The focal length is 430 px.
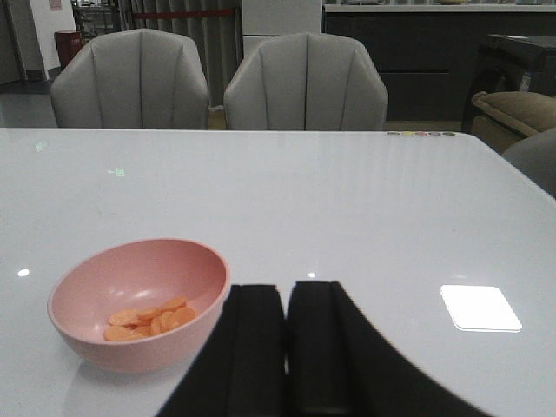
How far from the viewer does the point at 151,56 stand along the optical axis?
4.438 feet

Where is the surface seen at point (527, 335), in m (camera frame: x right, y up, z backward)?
(0.214, -0.116, -0.366)

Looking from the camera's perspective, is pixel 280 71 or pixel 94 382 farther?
pixel 280 71

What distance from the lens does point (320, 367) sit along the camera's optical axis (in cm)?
8.4

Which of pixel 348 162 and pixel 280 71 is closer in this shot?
pixel 348 162

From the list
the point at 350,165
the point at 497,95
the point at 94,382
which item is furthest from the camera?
the point at 497,95

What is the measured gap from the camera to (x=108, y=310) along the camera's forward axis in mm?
370

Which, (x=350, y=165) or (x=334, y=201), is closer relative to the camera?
(x=334, y=201)

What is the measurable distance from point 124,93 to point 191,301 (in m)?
1.143

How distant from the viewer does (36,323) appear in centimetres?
38.0

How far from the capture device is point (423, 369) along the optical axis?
333 mm

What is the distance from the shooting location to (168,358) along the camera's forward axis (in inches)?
11.92

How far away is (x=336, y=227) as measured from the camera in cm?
53.7

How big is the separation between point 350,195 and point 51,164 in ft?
1.660

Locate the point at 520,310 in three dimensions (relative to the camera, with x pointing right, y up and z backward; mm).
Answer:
(225, -102, -395)

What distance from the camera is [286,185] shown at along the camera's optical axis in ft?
2.147

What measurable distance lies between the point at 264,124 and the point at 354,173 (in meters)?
0.663

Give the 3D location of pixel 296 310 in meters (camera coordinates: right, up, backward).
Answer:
(0.005, -0.027, -0.102)

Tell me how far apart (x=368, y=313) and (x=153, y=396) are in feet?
0.635

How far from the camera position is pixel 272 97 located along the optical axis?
130.7 centimetres

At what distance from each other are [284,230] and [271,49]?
910 millimetres

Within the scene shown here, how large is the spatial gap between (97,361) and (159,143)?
595 millimetres

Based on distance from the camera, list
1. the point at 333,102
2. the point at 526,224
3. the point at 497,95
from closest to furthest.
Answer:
the point at 526,224 < the point at 333,102 < the point at 497,95
